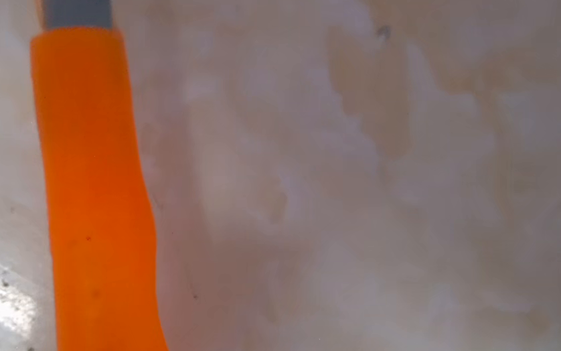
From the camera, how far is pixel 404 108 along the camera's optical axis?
11.4 cm

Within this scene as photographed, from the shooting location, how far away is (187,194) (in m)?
0.101

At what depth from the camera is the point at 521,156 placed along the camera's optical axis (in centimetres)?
12.3

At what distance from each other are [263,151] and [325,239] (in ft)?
0.079

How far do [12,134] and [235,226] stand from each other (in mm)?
54

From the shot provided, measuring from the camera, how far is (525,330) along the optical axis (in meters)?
0.127

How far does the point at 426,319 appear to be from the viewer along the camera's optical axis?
0.120 meters

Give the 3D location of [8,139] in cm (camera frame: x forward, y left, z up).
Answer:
(8.8, 5.8, 0.8)

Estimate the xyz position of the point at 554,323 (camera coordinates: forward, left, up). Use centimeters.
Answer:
(12.9, -6.2, -3.4)

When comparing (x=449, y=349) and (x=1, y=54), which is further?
(x=449, y=349)

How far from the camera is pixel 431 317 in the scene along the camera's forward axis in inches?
4.73

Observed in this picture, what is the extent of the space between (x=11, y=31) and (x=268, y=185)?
0.211ft

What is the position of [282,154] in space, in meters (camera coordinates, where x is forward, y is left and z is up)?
(0.107, 0.001, 0.004)

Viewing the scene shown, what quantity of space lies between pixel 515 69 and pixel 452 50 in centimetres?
1.4

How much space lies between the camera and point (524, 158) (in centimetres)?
12.3

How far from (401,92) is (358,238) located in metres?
0.031

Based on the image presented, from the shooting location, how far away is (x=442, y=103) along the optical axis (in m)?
0.117

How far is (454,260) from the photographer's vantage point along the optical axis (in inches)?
4.75

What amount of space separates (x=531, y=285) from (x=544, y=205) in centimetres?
1.7

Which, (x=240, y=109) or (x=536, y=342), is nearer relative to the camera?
(x=240, y=109)
